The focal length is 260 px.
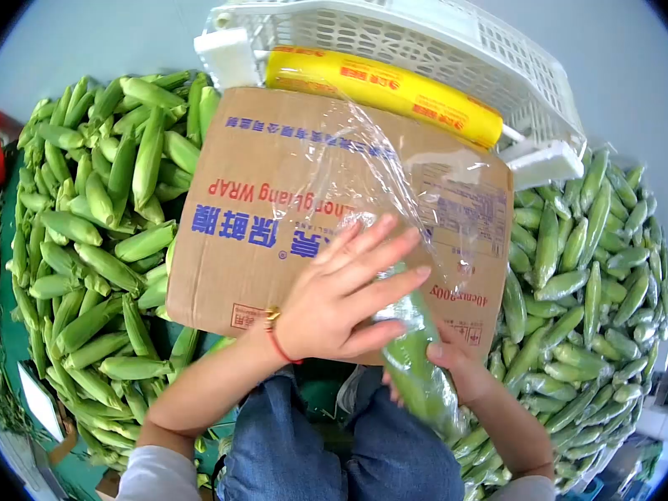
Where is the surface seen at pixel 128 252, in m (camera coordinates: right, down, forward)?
(-0.464, 0.005, 0.444)

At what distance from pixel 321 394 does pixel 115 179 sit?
0.689 m

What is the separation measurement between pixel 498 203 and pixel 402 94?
0.232m

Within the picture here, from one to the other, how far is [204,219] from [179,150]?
30.3 cm

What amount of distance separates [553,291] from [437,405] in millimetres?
511

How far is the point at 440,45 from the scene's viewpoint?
294 millimetres

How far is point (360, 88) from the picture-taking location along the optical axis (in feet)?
1.119

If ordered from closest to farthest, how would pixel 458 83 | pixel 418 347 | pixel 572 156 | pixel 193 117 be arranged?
pixel 418 347, pixel 572 156, pixel 458 83, pixel 193 117

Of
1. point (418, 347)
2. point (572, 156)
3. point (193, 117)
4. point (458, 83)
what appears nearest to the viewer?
point (418, 347)

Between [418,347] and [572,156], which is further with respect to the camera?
[572,156]

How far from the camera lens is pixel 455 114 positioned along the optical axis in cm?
35.1

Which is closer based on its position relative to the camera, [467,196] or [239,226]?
[239,226]

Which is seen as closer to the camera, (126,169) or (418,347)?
(418,347)

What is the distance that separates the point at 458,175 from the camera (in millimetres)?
343

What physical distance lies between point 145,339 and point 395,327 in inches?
22.70

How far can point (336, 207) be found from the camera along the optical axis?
1.033 feet

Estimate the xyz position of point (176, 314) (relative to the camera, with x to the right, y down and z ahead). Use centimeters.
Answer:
(-19.8, 8.0, 27.3)

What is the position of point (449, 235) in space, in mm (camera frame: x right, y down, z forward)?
(161, -21, 335)

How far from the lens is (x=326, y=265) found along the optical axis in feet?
0.716

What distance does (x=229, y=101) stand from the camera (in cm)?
30.0

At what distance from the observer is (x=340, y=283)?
0.196 metres

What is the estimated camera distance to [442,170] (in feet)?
1.108

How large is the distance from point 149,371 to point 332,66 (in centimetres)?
68.7
